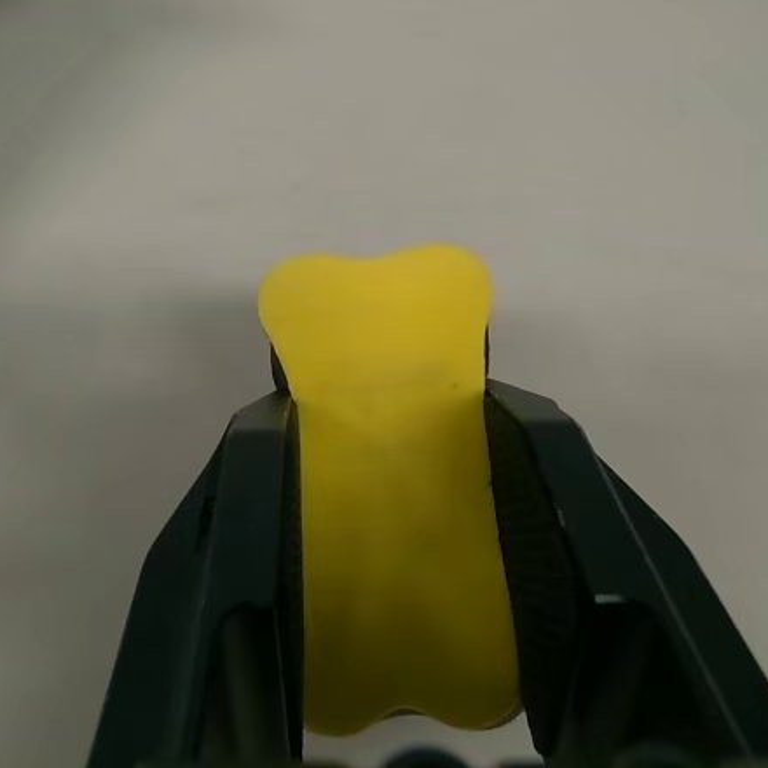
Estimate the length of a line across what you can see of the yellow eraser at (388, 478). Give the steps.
True size ≈ 6.1 cm
Opposite edges: (373, 257), (404, 713)
Apparent size = √((404 − 373)² + (713 − 257)²) = 457 px
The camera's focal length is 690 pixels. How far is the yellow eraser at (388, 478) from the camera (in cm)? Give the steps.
Distance from the camera = focal length × true size / apparent size = 690 × 6.1 / 457 = 9.2 cm
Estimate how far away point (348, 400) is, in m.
0.093
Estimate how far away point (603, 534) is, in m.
0.065
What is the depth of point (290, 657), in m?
0.065
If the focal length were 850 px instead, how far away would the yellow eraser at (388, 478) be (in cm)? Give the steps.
Distance from the camera = focal length × true size / apparent size = 850 × 6.1 / 457 = 11.3 cm
